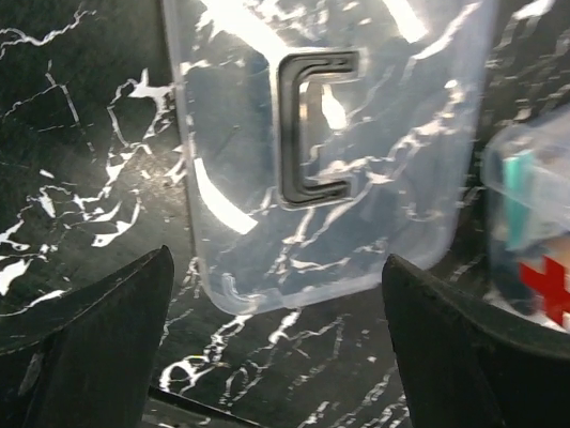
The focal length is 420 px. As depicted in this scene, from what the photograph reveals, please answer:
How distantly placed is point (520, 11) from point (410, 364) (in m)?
0.237

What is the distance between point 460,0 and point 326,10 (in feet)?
0.272

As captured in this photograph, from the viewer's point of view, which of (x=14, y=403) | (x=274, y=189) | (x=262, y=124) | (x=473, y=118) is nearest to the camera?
(x=14, y=403)

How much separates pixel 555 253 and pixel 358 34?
0.636 ft

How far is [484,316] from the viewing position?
8.9cm

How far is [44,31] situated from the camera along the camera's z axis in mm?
174

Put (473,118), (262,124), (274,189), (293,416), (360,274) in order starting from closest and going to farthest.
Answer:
(262,124) → (274,189) → (473,118) → (360,274) → (293,416)

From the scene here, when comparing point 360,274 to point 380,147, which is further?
point 360,274

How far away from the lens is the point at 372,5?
21.7cm

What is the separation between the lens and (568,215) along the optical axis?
260 millimetres

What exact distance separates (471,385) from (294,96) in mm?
177

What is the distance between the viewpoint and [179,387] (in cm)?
29.0

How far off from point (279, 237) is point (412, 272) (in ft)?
0.487

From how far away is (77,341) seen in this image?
0.081 metres

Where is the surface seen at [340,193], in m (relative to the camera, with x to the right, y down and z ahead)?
(0.035, -0.013, 0.263)

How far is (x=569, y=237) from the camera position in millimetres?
264

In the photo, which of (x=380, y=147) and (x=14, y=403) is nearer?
(x=14, y=403)

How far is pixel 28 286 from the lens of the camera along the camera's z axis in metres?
0.221

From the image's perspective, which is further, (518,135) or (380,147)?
(518,135)

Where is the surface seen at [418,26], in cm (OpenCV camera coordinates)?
(7.5, -10.5, 23.2)

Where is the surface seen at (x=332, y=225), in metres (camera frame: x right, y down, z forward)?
(0.030, 0.007, 0.272)

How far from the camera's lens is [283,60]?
21.5 cm

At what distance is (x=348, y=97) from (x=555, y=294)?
0.660ft
